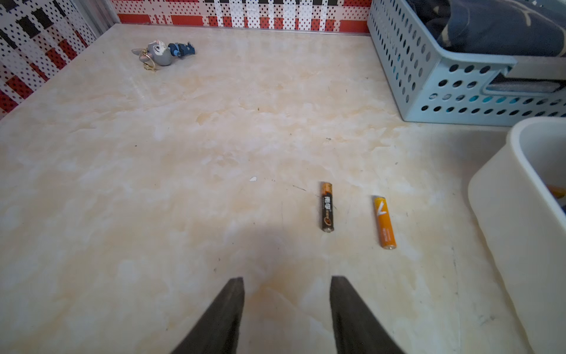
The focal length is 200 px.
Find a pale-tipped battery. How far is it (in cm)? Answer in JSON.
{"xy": [327, 223], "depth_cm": 17.2}
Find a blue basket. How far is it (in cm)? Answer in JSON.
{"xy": [439, 80], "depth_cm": 20.2}
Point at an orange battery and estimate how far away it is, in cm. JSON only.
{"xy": [382, 211], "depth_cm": 17.9}
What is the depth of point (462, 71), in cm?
19.2
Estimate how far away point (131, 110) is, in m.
0.26
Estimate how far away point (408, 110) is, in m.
0.24
